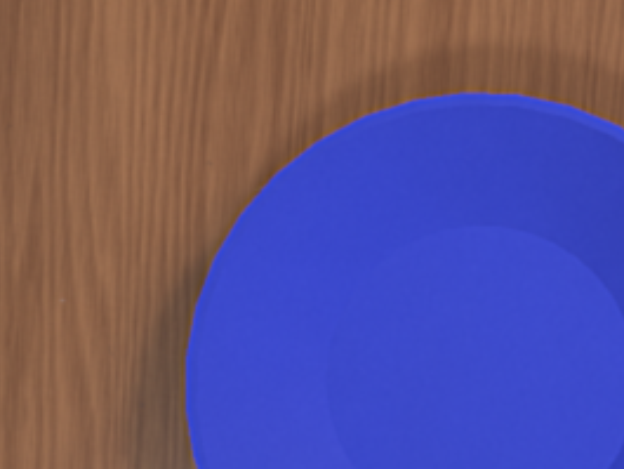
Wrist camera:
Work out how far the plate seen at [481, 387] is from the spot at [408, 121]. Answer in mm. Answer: about 77 millimeters
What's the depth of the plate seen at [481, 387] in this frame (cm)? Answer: about 27.8 centimeters
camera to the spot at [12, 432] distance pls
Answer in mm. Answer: about 305 millimeters
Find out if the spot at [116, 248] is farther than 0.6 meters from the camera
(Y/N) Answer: N
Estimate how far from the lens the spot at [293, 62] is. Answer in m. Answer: about 0.289 meters
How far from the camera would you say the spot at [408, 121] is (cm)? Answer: about 26.3 centimeters
